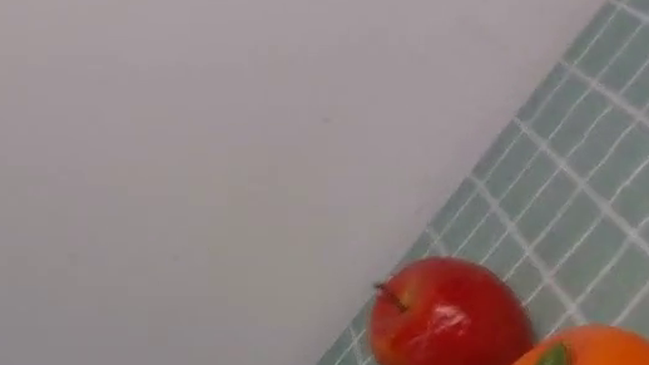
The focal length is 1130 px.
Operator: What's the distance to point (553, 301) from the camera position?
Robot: 580mm
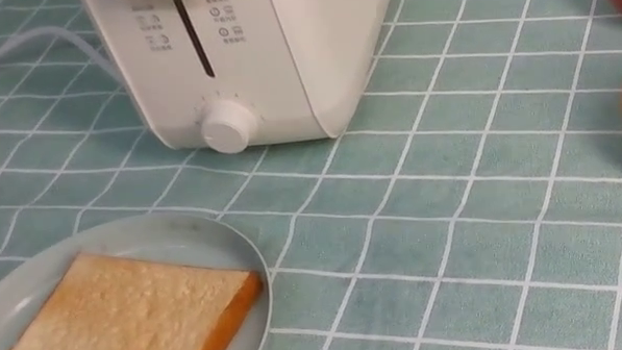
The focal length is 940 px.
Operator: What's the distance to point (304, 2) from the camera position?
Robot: 529mm
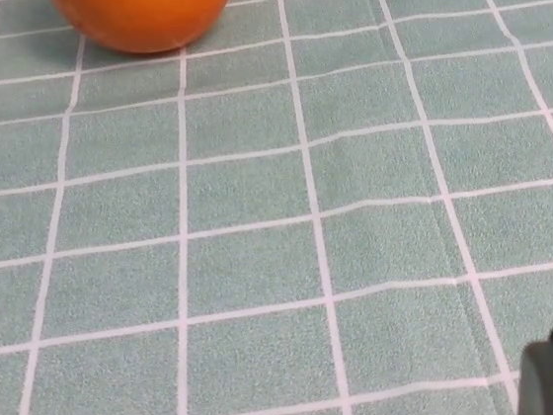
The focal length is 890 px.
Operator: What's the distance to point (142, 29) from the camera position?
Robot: 384mm
